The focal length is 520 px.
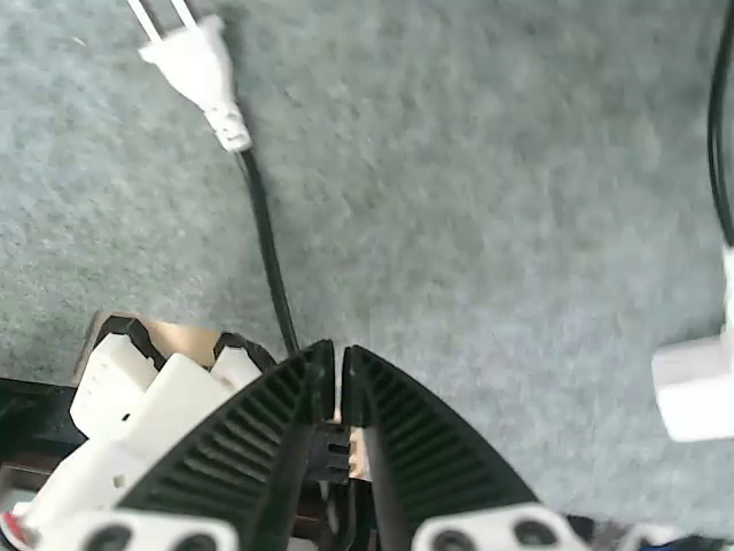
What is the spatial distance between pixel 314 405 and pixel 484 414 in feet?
0.44

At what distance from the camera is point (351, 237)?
0.632ft

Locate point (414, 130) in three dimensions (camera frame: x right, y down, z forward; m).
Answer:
(0.012, -0.047, 0.169)

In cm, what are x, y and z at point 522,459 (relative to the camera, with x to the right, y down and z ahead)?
(6.7, 8.5, 24.1)

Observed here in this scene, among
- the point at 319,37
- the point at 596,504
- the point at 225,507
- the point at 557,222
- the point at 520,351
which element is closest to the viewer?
the point at 225,507

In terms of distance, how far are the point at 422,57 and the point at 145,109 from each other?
9.6cm

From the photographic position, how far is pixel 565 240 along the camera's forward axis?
181 millimetres

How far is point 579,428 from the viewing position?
0.743 ft

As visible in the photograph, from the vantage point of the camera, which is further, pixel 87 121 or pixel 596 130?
pixel 87 121

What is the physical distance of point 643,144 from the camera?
6.34 inches

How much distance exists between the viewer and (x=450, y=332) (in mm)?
209

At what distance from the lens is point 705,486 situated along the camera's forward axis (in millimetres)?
232

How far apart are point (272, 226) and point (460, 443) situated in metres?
0.12

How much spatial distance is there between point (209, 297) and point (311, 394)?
0.387ft

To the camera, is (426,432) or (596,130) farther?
(596,130)

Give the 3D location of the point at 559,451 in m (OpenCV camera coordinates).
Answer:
(0.082, 0.080, 0.235)

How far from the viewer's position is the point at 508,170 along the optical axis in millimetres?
171

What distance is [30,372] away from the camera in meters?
0.26

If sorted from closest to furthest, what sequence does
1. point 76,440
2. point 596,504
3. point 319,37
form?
point 319,37 → point 596,504 → point 76,440

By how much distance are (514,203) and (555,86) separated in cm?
3.9

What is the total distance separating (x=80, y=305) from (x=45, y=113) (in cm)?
8.5

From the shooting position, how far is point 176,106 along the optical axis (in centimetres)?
17.6

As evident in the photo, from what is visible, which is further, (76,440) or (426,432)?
(76,440)
